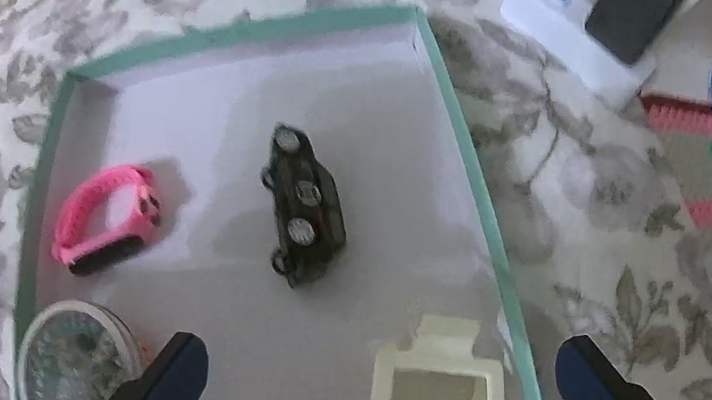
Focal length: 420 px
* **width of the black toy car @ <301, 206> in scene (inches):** 1.1
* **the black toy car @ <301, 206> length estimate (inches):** 2.7
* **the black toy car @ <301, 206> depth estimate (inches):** 6.7
